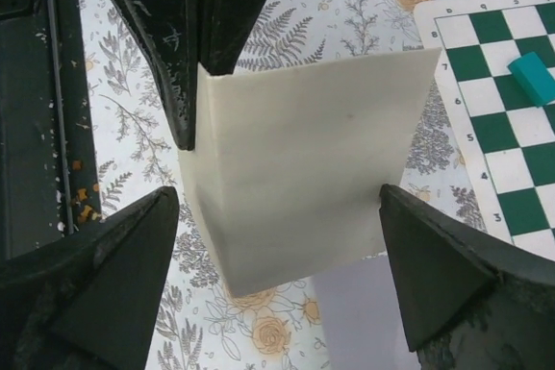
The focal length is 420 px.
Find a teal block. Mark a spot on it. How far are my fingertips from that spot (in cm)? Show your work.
Where the fingertips would meet: at (277, 195), depth ≈ 14.9 cm
Teal block: at (529, 71), depth ≈ 38.9 cm
Ahead = object depth − fingertip depth = 38.9 − 14.9 = 24.0 cm
Right of the fingertips ≈ 23.6 cm
Down from the fingertips ≈ -8.7 cm
Straight-line distance = √(ahead² + right² + down²) = √(24.0² + 23.6² + (-8.7)²) = 34.8 cm
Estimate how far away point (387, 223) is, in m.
0.142
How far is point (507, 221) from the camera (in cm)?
35.3
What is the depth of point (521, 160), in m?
0.372
